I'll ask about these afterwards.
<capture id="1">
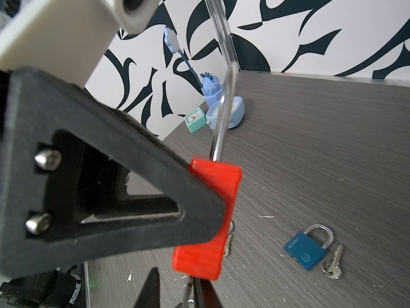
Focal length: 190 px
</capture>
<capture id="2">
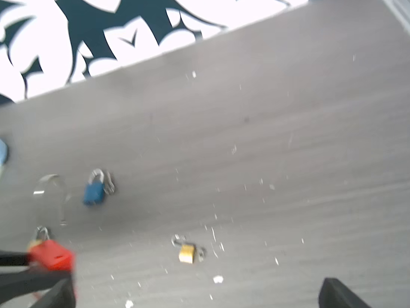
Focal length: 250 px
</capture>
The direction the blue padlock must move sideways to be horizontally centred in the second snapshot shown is right.
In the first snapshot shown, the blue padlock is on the right.
